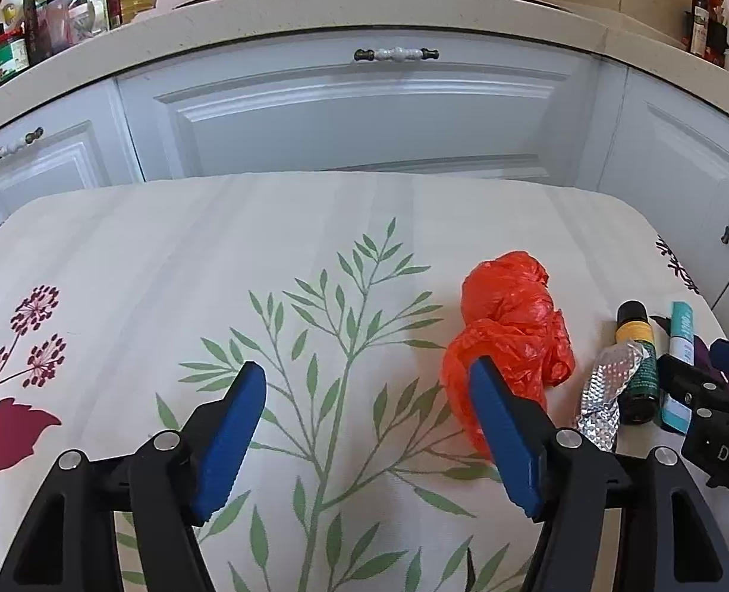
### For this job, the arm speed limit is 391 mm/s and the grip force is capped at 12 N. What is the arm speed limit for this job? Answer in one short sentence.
The arm speed limit is 391 mm/s.

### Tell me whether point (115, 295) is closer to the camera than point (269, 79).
Yes.

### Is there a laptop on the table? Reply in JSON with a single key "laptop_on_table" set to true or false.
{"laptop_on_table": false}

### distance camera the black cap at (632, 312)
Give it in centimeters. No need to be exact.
16

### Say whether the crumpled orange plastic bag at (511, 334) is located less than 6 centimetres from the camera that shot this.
No.

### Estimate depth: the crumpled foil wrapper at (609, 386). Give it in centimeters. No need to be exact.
14

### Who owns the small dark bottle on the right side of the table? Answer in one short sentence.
I can't tell from the photo who owns it.

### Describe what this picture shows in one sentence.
Gripper fingers with blue pads reach over a white tablecloth printed with leafy plants, where a crumpled red-orange plastic bag, a piece of crumpled foil, a small dark bottle and a light blue tube lie in front of white cabinets.

